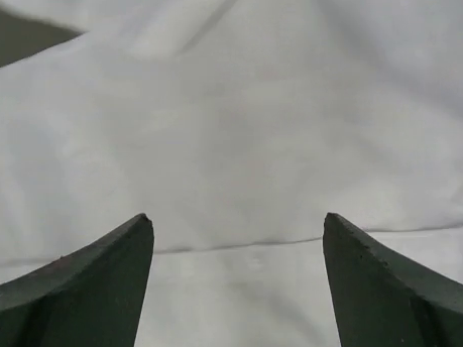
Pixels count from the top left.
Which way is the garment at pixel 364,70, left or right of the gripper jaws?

right

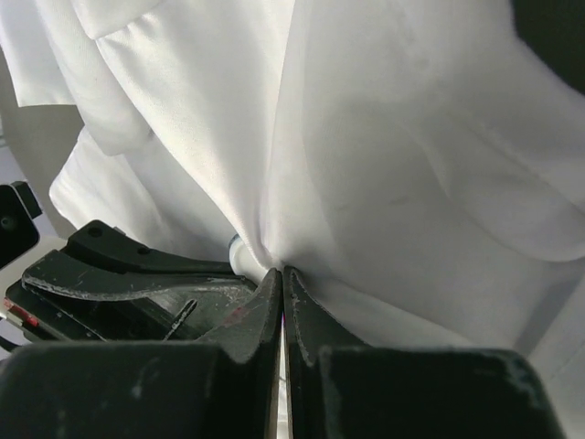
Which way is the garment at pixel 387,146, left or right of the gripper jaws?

right

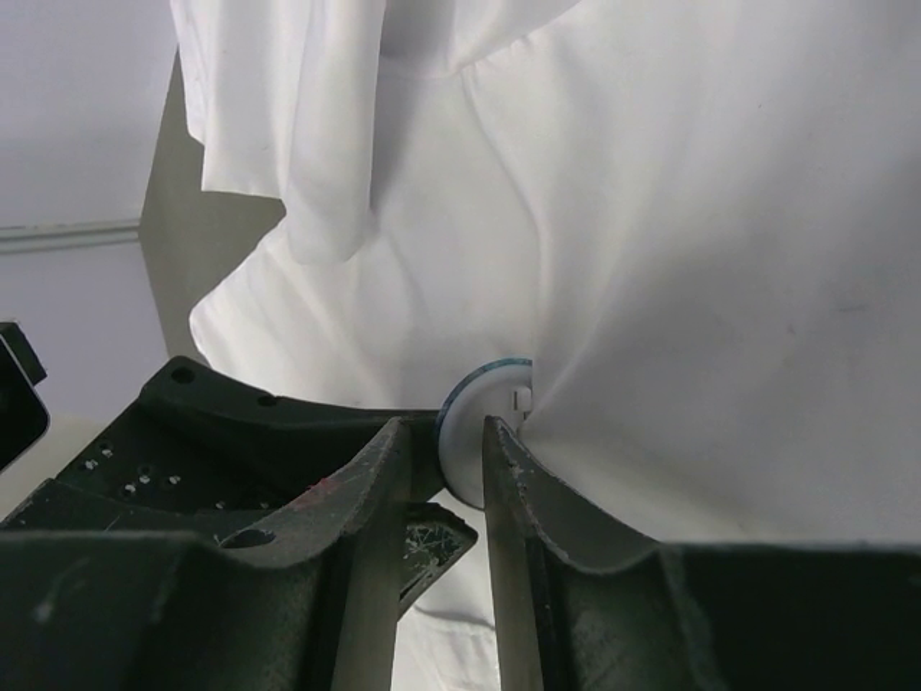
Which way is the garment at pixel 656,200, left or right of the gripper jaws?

right

